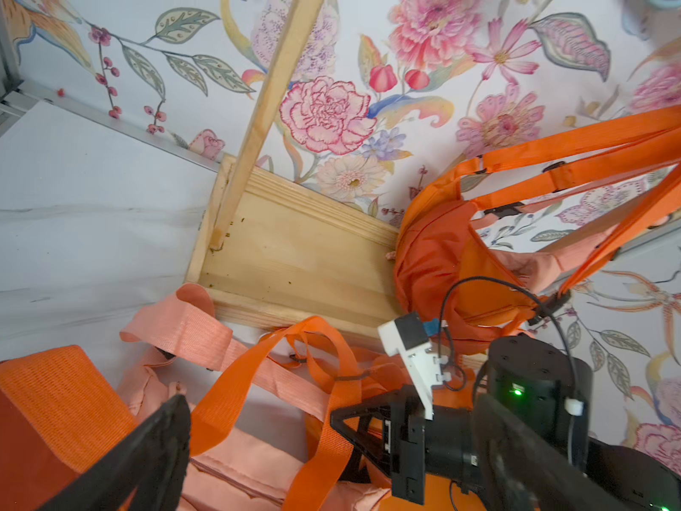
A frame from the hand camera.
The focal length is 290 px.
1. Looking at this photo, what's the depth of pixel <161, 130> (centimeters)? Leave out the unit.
47.5
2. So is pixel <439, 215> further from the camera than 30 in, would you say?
No.
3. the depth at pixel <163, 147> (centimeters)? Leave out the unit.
47.2
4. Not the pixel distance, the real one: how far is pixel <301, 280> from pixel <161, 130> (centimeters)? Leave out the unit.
33.8
